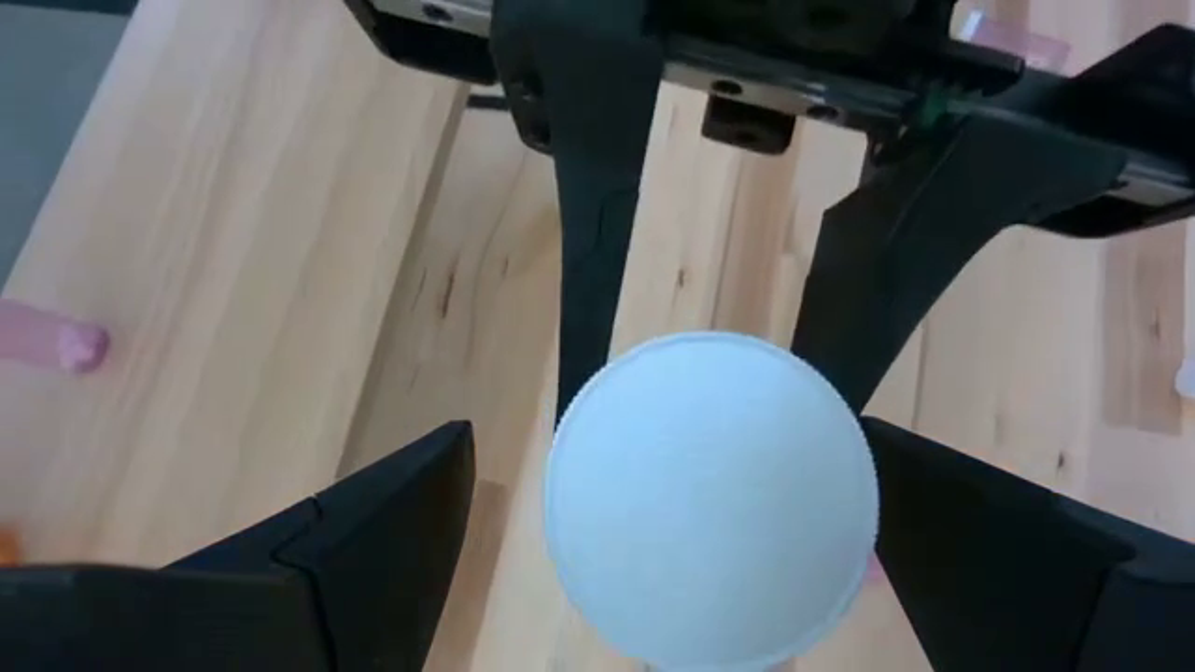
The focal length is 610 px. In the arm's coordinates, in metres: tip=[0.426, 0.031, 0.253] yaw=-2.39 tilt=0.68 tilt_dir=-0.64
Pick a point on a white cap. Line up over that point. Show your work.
White cap: pixel (714, 497)
Spot straight below the gripper: (659, 447)
Offset right in the image ≈ 0.008 m
Offset up in the image ≈ -0.010 m
Image right, in the arm's axes = (cos(yaw), sin(yaw)) = (cos(-2.39), sin(-2.39)) = (-0.731, -0.683)
Image up, in the arm's axes = (-sin(yaw), cos(yaw)) = (0.683, -0.731)
Move = offset right × image right + offset up × image up = 0.008 × (-0.731, -0.683) + (-0.010) × (0.683, -0.731) = (-0.013, 0.002) m
Target = tip + move = (0.426, 0.031) + (-0.013, 0.002) = (0.413, 0.033) m
Length of the move = √((-0.013)² + 0.002²) = 0.013 m
Lined up already (within 0.02 m)? 0.013 < 0.02, so yes
